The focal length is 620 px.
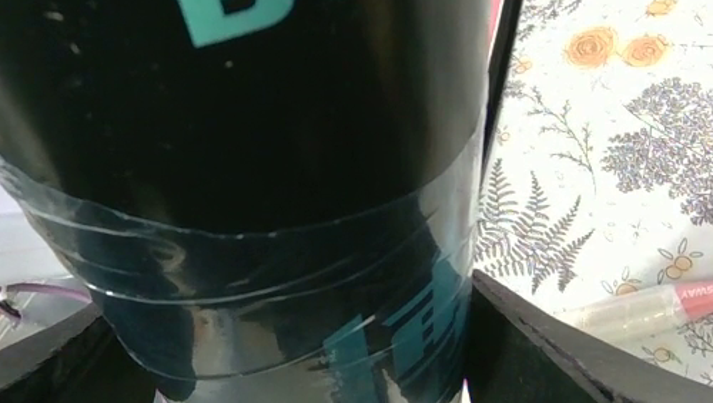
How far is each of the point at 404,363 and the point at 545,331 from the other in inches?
0.98

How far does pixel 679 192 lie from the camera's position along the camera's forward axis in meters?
0.41

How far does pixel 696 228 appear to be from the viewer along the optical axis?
397 mm

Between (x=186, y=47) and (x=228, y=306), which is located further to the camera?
(x=228, y=306)

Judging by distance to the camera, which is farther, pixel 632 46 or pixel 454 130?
pixel 632 46

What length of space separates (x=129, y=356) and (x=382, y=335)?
0.177 feet

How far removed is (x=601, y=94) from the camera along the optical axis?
470 mm

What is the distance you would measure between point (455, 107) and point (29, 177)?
47 mm

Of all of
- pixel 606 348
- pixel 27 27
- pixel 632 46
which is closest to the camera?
pixel 27 27

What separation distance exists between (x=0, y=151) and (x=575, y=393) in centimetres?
7.5

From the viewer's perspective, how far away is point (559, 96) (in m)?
0.49

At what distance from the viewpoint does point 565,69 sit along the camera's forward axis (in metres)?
0.50

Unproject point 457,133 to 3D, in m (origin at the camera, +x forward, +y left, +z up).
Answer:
(0.073, -0.012, 0.008)

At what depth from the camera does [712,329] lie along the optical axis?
371 millimetres

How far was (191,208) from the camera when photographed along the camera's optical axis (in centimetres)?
6.3

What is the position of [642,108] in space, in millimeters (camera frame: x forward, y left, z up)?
(448, -201, 65)

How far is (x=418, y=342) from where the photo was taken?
0.09 meters

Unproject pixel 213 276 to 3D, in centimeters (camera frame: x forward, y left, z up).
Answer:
(7.0, 1.7, -0.9)

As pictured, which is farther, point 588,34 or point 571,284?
point 588,34

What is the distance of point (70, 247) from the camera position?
0.07 m

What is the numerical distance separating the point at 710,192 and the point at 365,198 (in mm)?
400

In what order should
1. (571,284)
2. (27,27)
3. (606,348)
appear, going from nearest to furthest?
(27,27), (606,348), (571,284)

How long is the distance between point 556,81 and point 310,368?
18.00 inches
